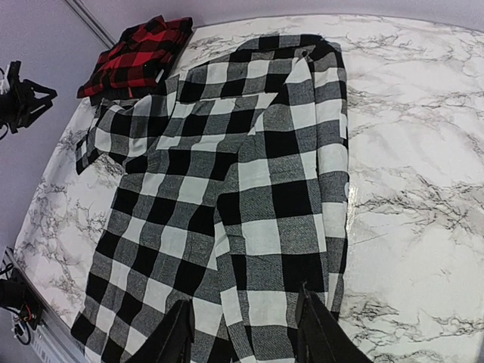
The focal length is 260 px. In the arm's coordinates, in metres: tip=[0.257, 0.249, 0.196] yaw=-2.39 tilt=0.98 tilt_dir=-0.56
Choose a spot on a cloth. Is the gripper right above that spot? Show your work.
Cloth: at (228, 218)
Spot straight below the gripper: (299, 303)
Offset right in the picture ≈ -0.071 m
Offset up in the picture ≈ 0.100 m
Picture right, in the arm's axes = (cos(yaw), sin(yaw)) = (cos(-2.39), sin(-2.39)) = (-0.731, -0.683)
Picture up, in the arm's axes = (-sin(yaw), cos(yaw)) = (0.683, -0.731)
Move = offset right × picture right + offset up × picture up = -0.071 × (-0.731, -0.683) + 0.100 × (0.683, -0.731) = (0.120, -0.025) m
New position = tip + move = (0.257, 0.249) + (0.120, -0.025) = (0.377, 0.224) m
Length of the move = √(0.120² + (-0.025)²) = 0.123 m
Lined up (within 0.02 m)? 0.123 ≥ 0.02, so no
